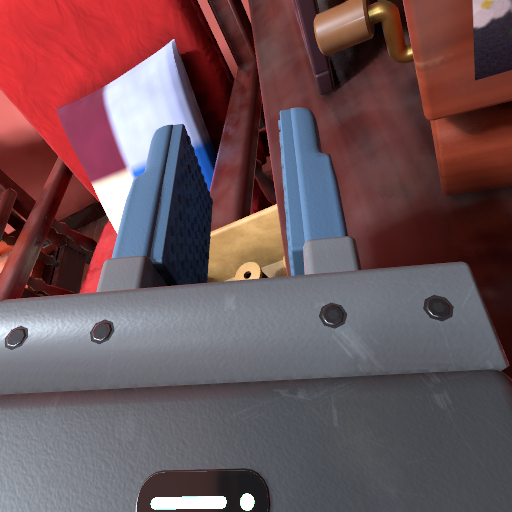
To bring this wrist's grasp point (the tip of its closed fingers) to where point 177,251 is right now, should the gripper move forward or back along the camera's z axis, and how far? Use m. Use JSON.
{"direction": "back", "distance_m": 0.031}

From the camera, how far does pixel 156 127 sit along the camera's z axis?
602 millimetres

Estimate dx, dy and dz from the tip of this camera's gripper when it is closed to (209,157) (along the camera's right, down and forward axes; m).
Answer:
(-0.076, -0.138, 0.498)

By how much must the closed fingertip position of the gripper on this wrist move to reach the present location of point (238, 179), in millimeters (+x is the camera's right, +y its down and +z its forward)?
(-20, -77, 390)

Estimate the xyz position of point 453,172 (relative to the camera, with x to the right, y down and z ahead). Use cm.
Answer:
(9.1, -3.8, 16.6)

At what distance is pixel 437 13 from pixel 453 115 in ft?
0.166

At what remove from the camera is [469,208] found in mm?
174

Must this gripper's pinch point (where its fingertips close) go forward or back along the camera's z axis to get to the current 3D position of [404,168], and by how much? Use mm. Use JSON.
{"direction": "forward", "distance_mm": 75}

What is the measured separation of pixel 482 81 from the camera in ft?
0.375

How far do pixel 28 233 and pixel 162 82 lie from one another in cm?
46.1

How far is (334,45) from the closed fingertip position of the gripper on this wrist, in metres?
0.096

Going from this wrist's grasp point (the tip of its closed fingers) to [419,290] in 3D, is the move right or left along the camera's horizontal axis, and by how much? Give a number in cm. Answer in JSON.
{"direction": "right", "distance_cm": 3.4}

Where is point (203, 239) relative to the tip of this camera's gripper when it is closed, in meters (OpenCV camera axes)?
(-0.013, 0.027, -0.004)

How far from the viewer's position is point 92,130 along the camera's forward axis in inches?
25.80

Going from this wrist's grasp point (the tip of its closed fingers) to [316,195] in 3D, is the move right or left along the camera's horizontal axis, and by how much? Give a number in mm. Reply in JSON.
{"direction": "right", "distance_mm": 20}

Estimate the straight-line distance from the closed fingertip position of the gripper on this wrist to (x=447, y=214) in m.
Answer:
0.112

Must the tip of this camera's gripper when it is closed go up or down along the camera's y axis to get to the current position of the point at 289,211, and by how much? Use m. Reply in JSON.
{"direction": "down", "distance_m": 0.022}

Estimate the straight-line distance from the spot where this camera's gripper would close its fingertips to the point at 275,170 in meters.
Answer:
0.132

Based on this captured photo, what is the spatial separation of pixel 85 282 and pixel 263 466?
87.7 centimetres

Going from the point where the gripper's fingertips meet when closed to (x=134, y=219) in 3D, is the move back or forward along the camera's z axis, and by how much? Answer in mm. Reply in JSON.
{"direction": "back", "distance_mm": 35}
